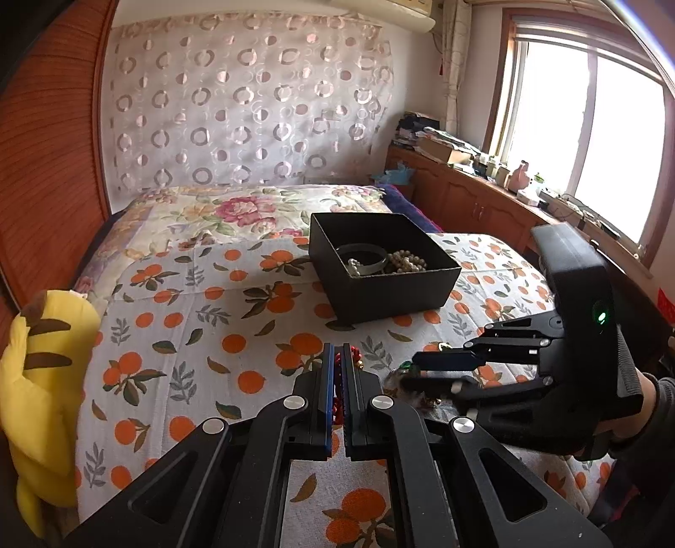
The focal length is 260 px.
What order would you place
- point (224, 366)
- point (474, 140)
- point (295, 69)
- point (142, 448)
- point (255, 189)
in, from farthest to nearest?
point (474, 140)
point (295, 69)
point (255, 189)
point (224, 366)
point (142, 448)

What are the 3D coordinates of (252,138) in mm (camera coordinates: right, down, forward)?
(-638, -1124, 1666)

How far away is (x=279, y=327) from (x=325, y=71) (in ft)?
6.88

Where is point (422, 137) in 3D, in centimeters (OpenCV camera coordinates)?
(67.1, -118.4, 172.8)

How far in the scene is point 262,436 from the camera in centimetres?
6.2

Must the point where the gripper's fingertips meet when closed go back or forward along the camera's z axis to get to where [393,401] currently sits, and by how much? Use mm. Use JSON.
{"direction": "back", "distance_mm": 52}

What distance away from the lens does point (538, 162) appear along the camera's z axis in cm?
128.3

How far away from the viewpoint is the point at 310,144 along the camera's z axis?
73.03 inches

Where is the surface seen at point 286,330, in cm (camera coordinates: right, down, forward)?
(-4.5, 3.9, 22.7)

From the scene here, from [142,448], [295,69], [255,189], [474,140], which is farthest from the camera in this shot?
[474,140]

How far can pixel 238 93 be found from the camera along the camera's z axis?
1.39 metres

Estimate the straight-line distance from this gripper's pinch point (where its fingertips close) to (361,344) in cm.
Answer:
10.0

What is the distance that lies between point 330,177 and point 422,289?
6.789ft

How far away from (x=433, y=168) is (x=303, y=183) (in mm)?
1060

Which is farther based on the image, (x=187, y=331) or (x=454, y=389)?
(x=187, y=331)

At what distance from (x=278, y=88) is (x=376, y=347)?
202.1cm

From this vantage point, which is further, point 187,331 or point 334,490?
point 187,331

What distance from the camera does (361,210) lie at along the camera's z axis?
1184 millimetres

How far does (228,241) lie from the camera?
842mm

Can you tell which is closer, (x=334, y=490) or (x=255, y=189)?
(x=334, y=490)

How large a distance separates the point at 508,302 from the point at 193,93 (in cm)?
211.5

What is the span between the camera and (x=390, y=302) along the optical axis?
238 millimetres

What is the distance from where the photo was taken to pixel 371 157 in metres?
2.06

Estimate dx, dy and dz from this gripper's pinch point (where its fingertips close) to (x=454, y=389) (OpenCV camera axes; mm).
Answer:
(77, 32, 17)

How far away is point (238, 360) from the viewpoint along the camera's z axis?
0.636 feet

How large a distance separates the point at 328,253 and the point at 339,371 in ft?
0.52

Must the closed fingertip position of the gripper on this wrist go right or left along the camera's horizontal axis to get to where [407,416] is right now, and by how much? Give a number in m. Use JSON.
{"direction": "right", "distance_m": 0.022}
